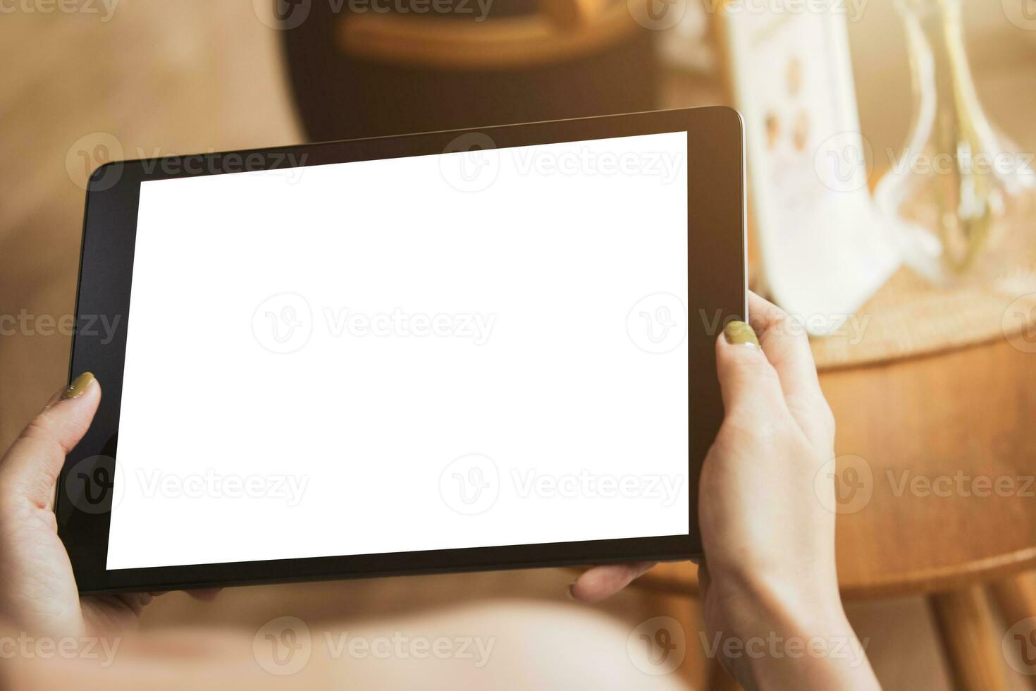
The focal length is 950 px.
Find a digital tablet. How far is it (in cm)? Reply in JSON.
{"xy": [403, 351], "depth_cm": 35.1}
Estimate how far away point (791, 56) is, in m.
0.465
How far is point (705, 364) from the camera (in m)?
0.336
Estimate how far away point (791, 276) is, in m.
0.468
